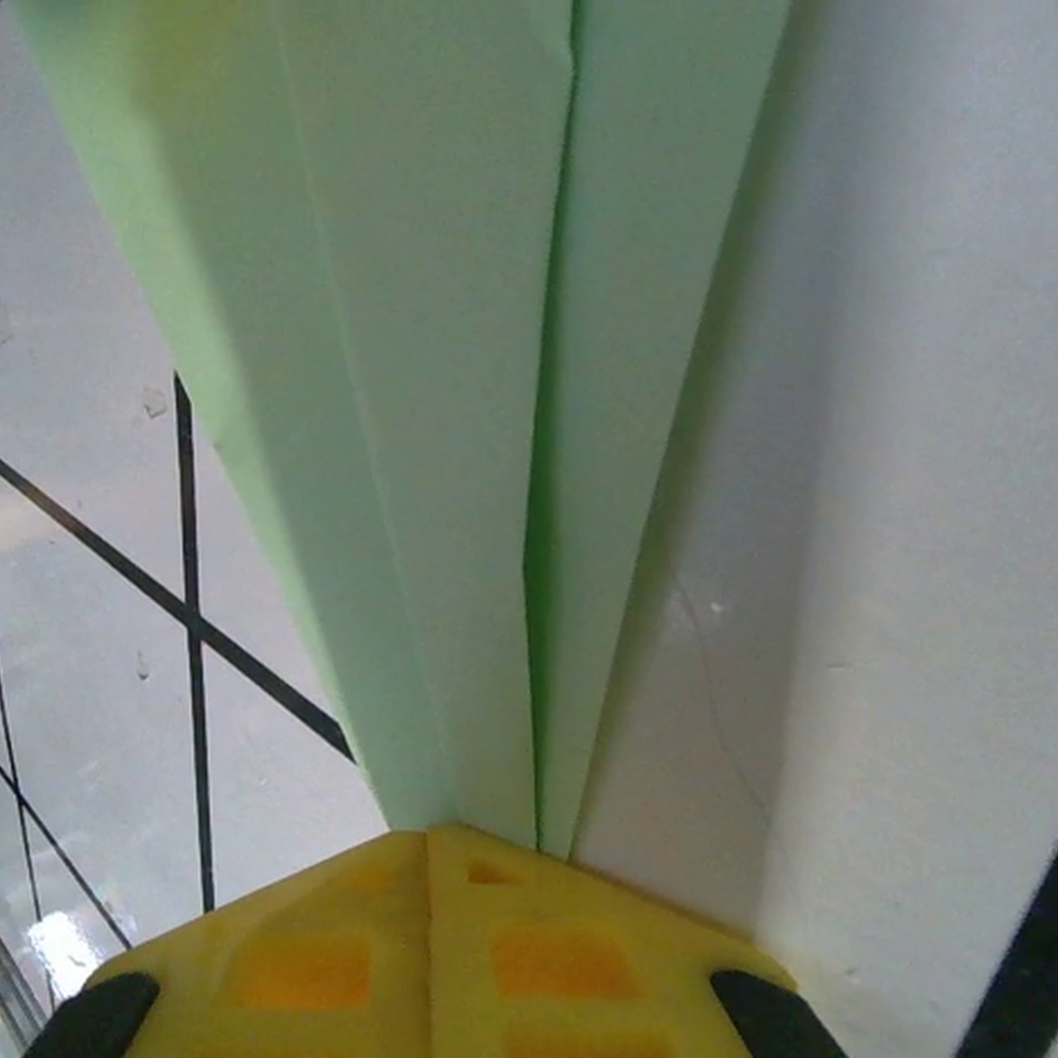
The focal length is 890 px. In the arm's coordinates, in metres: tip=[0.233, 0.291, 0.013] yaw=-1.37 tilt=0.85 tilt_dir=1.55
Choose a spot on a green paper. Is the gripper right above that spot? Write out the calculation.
Green paper: pixel (325, 179)
Going straight down, the gripper lands at: (453, 864)
Offset right in the image ≈ -0.009 m
Offset up in the image ≈ 0.068 m
Image right, in the arm's axes = (cos(yaw), sin(yaw)) = (cos(-1.37), sin(-1.37)) = (0.199, -0.980)
Image up, in the arm's axes = (-sin(yaw), cos(yaw)) = (0.980, 0.199)
Move = offset right * image right + offset up * image up = -0.009 * (0.199, -0.980) + 0.068 * (0.980, 0.199) = (0.065, 0.022) m
Target = tip + move = (0.233, 0.291) + (0.065, 0.022) = (0.298, 0.313) m
Distance to move = sqrt(0.065^2 + 0.022^2) = 0.069 m
Lined up (within 0.02 m)? 0.069 >= 0.02, so no
